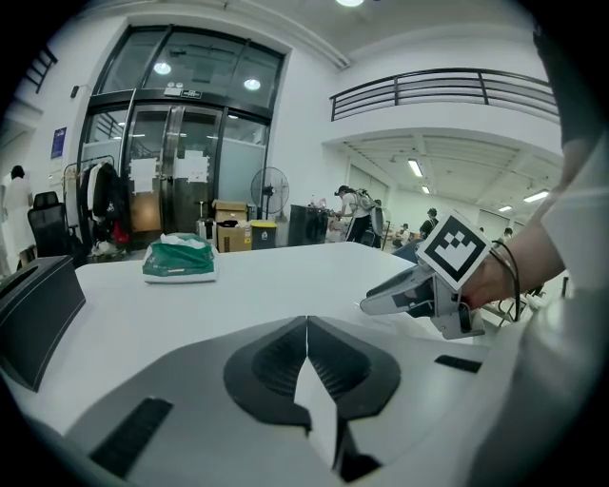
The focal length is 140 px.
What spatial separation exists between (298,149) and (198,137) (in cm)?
187.6

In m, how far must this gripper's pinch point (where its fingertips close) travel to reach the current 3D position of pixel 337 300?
0.184

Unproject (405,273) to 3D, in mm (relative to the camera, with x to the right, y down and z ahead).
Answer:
(172, 46, 209)

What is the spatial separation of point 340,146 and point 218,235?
3.447 m

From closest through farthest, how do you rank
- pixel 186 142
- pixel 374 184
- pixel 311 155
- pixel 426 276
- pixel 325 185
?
pixel 426 276 < pixel 186 142 < pixel 311 155 < pixel 325 185 < pixel 374 184

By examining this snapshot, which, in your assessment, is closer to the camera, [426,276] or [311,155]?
[426,276]

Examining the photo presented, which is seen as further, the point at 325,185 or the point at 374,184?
the point at 374,184

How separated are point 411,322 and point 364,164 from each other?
16.093ft

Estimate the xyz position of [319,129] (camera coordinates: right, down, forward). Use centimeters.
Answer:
(36.0, -262.2, 269.4)

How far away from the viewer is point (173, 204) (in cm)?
187.4

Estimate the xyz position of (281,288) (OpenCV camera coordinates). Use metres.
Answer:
(-0.046, 0.090, 0.293)

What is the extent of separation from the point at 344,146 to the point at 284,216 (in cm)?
249.8

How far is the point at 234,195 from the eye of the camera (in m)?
2.511

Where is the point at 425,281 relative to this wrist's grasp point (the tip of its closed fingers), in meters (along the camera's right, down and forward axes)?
(0.142, -0.011, 0.031)

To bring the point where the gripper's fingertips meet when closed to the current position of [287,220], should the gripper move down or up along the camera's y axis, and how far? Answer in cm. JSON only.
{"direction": "up", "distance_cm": 57.9}

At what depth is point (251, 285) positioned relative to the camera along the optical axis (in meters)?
0.286

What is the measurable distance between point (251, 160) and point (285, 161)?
2.212 ft

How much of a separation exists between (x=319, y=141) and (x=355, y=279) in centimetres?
346.6

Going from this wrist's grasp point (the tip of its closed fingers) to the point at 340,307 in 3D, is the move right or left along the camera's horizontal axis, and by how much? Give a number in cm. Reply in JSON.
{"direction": "right", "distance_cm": 6.1}

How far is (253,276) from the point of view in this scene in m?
0.323

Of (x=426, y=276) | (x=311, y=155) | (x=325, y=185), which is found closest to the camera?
(x=426, y=276)

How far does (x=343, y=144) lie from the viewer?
3.132m

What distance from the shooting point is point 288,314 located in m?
0.224

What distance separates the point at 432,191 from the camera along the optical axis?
3954 millimetres

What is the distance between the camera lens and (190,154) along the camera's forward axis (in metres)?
1.773

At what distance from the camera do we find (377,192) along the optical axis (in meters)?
4.869

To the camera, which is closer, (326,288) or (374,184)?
(326,288)
